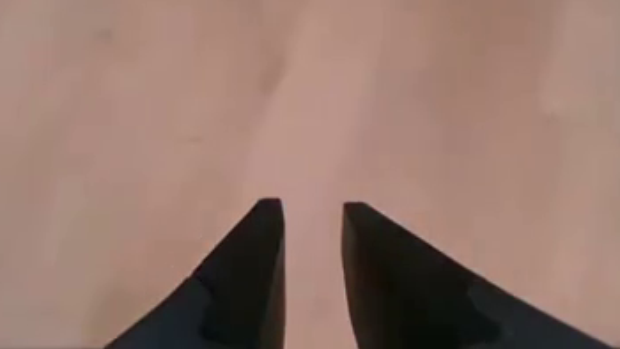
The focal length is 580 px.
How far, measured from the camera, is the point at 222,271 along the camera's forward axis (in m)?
0.075

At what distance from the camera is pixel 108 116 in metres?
0.276

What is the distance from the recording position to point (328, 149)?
0.298 m

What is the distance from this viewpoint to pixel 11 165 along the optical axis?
26.4 cm

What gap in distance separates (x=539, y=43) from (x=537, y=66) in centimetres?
1.4

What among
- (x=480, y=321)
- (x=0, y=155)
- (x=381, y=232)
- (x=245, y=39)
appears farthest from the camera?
(x=245, y=39)

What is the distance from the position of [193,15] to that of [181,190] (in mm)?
91

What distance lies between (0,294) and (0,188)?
49 mm

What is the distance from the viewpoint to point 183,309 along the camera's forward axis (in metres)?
0.066

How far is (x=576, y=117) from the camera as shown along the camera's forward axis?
32.9cm

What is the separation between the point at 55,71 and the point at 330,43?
14.1 centimetres

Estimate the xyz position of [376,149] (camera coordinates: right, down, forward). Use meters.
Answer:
(0.034, -0.013, 0.303)

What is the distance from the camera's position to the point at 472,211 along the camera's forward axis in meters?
0.310

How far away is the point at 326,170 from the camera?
0.972 ft

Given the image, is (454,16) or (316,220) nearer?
(316,220)

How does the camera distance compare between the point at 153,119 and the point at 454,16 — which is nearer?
the point at 153,119

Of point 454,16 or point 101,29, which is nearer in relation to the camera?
point 101,29

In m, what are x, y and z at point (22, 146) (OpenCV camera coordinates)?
(-0.139, -0.013, 0.266)

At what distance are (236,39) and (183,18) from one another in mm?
29

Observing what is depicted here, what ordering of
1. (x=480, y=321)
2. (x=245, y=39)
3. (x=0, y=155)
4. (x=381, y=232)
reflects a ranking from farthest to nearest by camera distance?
(x=245, y=39) → (x=0, y=155) → (x=381, y=232) → (x=480, y=321)

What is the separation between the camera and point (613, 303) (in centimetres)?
32.2

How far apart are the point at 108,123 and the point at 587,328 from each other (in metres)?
0.266

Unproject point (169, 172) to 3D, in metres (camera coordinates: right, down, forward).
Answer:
(-0.069, -0.001, 0.280)
